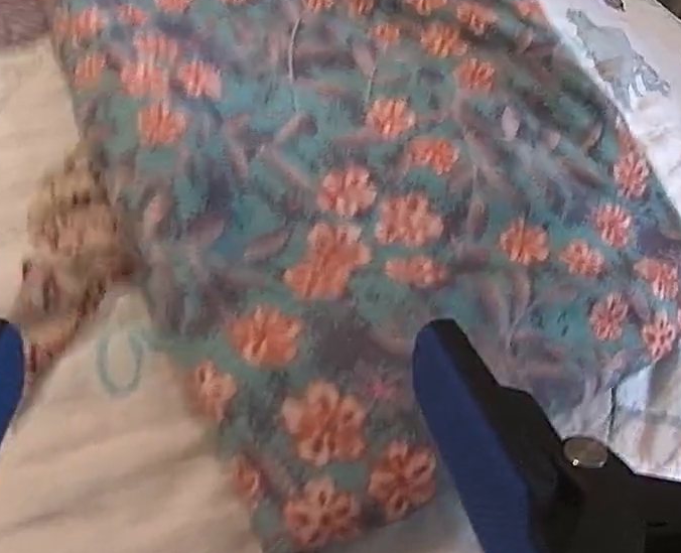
The z-distance from the camera to pixel (379, 543) is 6.4 in.
The distance separating pixel (357, 250) and pixel (379, 543) is roughly 3.6 in.
The distance between the lens and pixel (243, 500) is 6.4 in.
